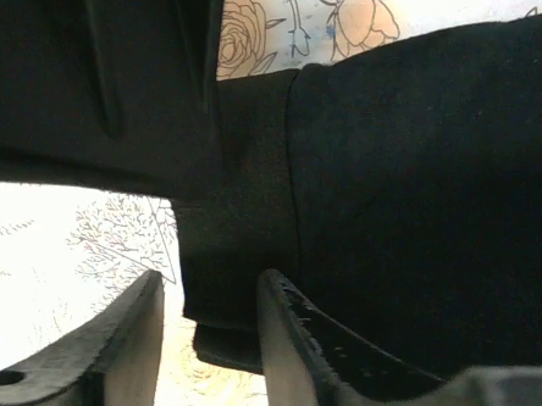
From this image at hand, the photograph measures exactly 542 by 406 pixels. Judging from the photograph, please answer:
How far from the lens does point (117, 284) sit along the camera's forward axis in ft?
0.601

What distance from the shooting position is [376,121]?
139 mm

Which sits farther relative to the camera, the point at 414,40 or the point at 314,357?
the point at 414,40

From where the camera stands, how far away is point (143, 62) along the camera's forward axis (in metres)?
0.085

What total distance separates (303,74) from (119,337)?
0.087 metres

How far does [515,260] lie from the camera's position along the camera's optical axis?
13.2 cm

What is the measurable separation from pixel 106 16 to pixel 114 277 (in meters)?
0.126

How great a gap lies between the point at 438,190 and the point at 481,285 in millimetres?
26

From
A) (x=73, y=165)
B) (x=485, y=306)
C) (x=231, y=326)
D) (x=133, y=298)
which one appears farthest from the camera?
(x=231, y=326)

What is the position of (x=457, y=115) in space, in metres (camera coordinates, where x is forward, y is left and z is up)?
(0.131, -0.044, 0.021)

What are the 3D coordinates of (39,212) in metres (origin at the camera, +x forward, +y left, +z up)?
(0.191, 0.087, -0.004)

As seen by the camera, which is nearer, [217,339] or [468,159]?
[468,159]

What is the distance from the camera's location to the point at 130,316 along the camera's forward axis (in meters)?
0.103

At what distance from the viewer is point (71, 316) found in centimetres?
19.3

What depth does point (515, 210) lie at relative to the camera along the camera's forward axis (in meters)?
0.130

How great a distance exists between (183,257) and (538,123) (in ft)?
0.322

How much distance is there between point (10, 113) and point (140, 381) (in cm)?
6.5

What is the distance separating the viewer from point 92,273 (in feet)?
0.613

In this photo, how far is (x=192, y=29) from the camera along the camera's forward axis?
0.090 meters

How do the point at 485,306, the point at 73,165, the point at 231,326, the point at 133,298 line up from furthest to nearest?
the point at 231,326 > the point at 485,306 > the point at 133,298 > the point at 73,165

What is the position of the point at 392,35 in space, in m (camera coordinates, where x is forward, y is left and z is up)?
(0.141, -0.031, 0.043)

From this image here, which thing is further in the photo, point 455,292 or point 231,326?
point 231,326
